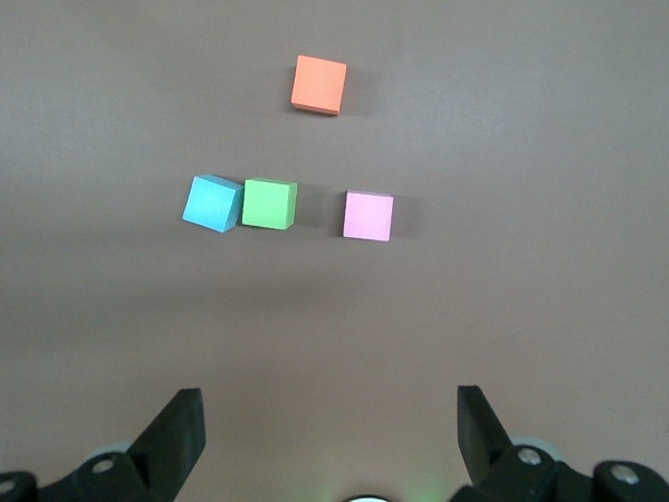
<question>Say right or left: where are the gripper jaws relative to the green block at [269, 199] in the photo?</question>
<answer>right</answer>
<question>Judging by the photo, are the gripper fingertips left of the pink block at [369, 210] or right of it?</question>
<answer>left</answer>
